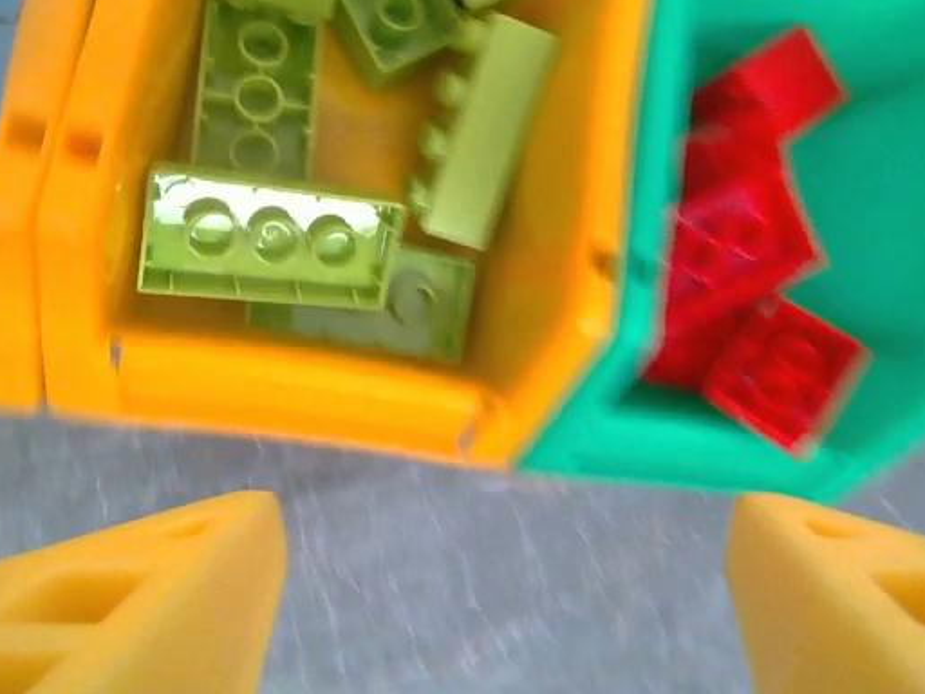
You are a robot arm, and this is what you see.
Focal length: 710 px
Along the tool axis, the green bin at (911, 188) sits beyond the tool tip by 14.9 centimetres.
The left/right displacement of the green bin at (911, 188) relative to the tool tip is 13.2 centimetres to the right.
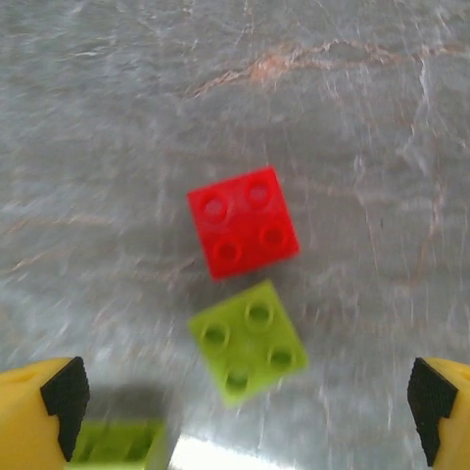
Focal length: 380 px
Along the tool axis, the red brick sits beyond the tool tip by 4.9 centimetres.
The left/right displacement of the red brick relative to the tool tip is 0.1 centimetres to the left.
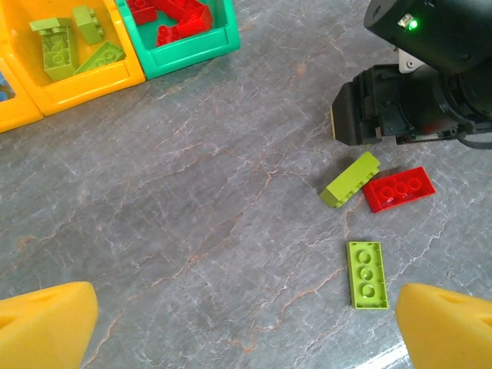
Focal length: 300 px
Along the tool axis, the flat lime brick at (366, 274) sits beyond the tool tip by 16.6 centimetres.
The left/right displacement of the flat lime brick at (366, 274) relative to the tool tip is 12.1 centimetres to the right.
